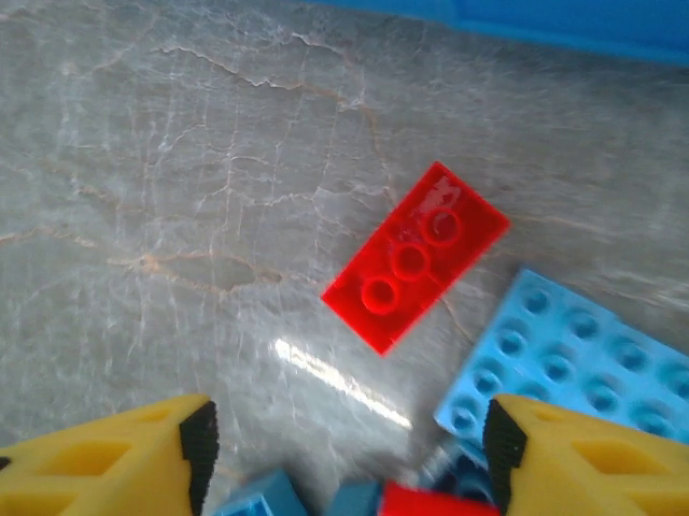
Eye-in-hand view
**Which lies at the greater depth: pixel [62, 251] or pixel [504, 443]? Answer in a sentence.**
In this photo, of pixel [62, 251] and pixel [504, 443], the more distant one is pixel [62, 251].

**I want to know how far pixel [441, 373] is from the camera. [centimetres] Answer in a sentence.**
The estimated depth of pixel [441, 373] from the camera is 16.8 cm.

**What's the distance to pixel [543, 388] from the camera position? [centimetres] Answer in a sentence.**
Pixel [543, 388] appears at a camera distance of 13.8 cm.

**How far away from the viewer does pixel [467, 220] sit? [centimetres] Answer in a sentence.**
The range from the camera to pixel [467, 220] is 14.1 cm.

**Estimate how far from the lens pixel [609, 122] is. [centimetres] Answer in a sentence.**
Along the camera's viewing axis, pixel [609, 122] is 14.2 cm out.

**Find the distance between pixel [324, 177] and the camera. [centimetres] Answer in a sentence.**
The depth at pixel [324, 177] is 17.4 cm.

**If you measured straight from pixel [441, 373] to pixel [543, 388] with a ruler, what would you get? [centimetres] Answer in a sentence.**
The straight-line distance between pixel [441, 373] and pixel [543, 388] is 4.0 cm.

